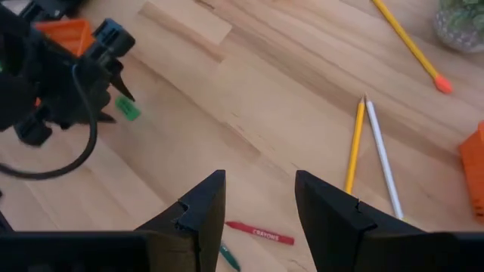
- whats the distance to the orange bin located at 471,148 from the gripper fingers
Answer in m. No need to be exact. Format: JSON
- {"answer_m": 0.28}
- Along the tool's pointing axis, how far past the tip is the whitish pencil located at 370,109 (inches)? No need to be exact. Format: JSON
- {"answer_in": 8}
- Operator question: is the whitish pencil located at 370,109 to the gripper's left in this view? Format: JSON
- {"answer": false}
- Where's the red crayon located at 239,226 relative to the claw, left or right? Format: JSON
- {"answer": "left"}
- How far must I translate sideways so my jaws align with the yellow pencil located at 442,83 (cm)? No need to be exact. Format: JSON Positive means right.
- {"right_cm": 24}
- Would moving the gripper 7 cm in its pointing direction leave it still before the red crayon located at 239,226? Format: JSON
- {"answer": true}
